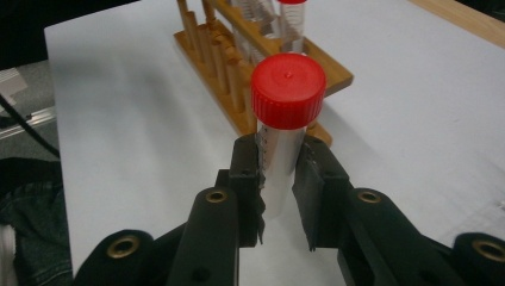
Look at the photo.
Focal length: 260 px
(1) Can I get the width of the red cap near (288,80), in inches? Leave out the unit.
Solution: 0.6
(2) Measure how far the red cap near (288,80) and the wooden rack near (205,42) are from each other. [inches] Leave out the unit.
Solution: 8.6
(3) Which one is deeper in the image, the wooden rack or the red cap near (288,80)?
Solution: wooden rack
